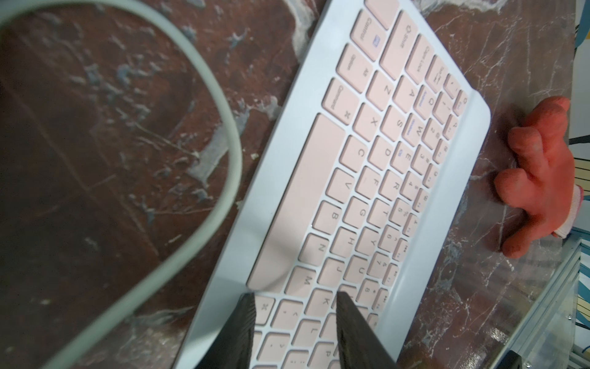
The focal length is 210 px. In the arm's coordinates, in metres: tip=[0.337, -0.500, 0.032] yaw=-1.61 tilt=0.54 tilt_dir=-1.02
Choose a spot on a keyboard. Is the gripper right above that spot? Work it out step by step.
Keyboard: pixel (343, 223)
Going straight down, the gripper lands at: (286, 288)
Error right in the picture: about 0.033 m
Error up in the picture: about 0.027 m
Picture right, in the arm's axes = (cos(yaw), sin(yaw)) = (cos(-1.61), sin(-1.61)) = (-0.039, -0.999)
Picture up, in the arm's axes = (-sin(yaw), cos(yaw)) = (0.999, -0.039)
Move = error right * picture right + error up * picture up = 0.033 * (-0.039, -0.999) + 0.027 * (0.999, -0.039) = (0.026, -0.034) m
Goal = tip + move = (0.337, -0.500) + (0.026, -0.034) = (0.363, -0.534) m
Distance to move = sqrt(0.026^2 + (-0.034)^2) = 0.043 m
Lined up (within 0.02 m)? 0.043 >= 0.02, so no
